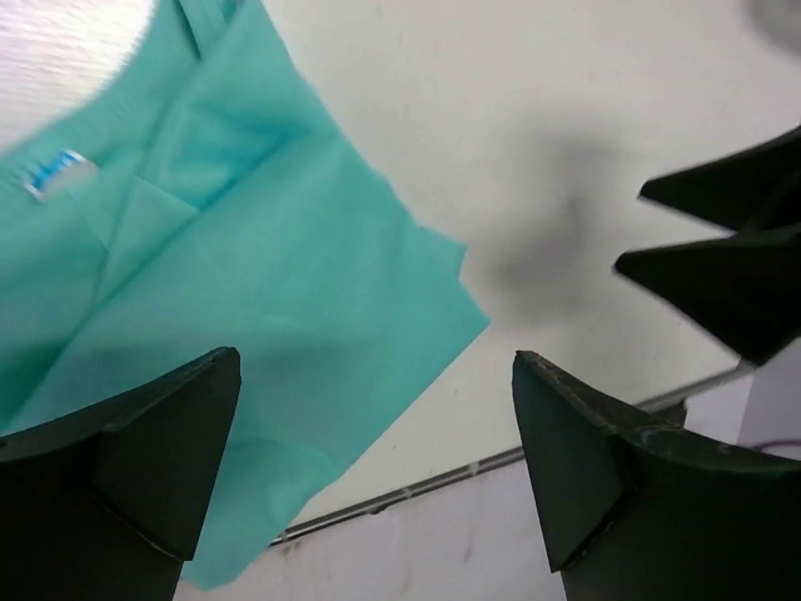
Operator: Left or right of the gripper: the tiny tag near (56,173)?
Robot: Left for the tiny tag near (56,173).
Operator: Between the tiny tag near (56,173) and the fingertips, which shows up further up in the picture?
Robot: The tiny tag near (56,173) is further up in the picture.
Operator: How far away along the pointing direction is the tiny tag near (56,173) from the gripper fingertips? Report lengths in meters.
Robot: Around 0.082 metres to go.
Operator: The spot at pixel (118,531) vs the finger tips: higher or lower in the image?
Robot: The spot at pixel (118,531) is lower in the image.
